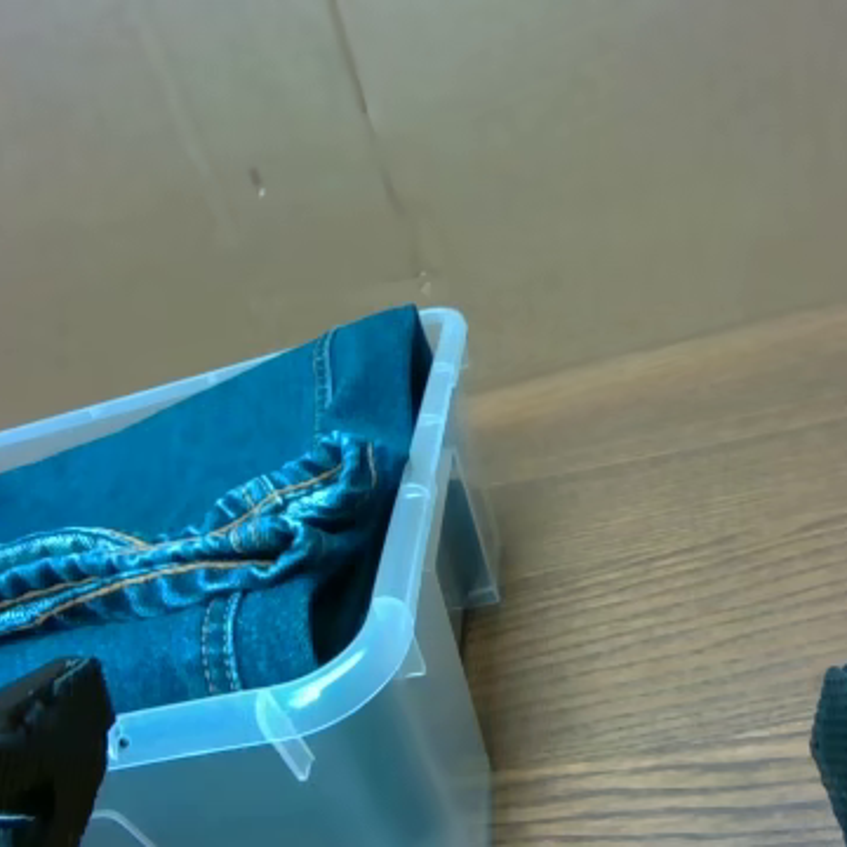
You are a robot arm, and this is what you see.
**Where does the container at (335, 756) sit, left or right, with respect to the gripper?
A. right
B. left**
B.

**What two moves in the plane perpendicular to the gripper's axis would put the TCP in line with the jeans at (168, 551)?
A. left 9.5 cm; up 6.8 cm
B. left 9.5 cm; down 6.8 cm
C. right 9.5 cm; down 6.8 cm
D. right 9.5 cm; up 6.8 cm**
B.

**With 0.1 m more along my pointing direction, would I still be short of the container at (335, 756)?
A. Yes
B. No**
B.

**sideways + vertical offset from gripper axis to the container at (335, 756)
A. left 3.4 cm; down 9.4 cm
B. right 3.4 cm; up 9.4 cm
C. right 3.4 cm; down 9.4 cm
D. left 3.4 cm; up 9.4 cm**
A.

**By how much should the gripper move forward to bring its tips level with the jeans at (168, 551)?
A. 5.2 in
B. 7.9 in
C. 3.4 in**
A.

